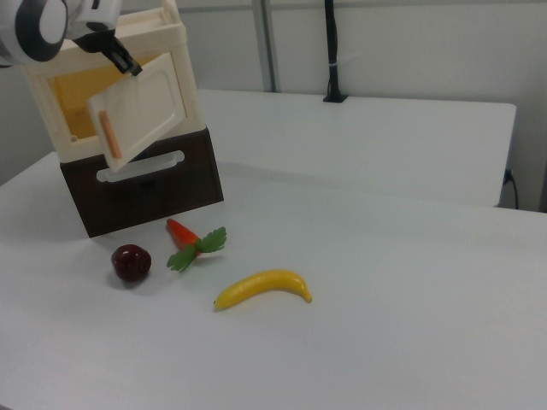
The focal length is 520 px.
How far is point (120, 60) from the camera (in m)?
0.932
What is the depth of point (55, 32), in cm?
75.0
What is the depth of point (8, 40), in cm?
71.9
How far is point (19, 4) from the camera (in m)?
0.712
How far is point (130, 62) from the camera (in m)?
0.934
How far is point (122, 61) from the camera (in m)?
0.933
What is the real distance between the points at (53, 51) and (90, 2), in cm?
12.9
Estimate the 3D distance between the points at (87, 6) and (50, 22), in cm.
10.1
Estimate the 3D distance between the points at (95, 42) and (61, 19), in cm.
12.9
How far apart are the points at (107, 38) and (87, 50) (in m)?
0.042
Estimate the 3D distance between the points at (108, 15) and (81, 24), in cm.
4.6
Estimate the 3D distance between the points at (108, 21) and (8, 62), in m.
0.162
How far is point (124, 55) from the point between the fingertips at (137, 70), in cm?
7.0
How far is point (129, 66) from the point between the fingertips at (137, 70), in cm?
10.5
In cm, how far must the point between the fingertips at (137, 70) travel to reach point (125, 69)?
10.6
